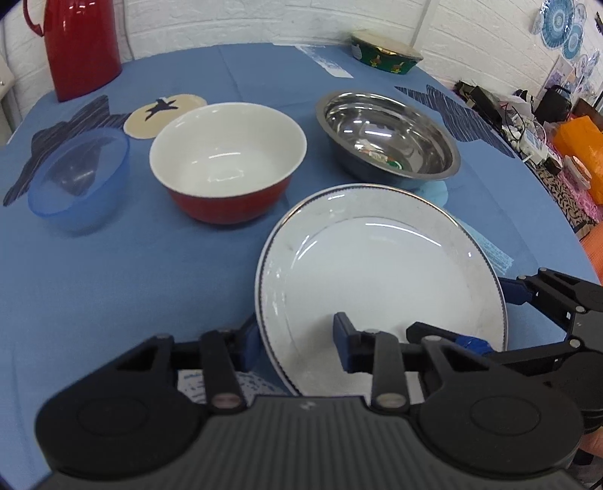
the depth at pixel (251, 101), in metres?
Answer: 0.305 metres
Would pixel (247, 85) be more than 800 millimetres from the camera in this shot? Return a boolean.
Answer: false
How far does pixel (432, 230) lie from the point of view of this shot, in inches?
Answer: 8.0 inches
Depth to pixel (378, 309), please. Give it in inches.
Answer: 6.9 inches
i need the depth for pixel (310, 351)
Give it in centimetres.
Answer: 14.7 centimetres
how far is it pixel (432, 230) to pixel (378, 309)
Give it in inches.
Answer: 3.1 inches
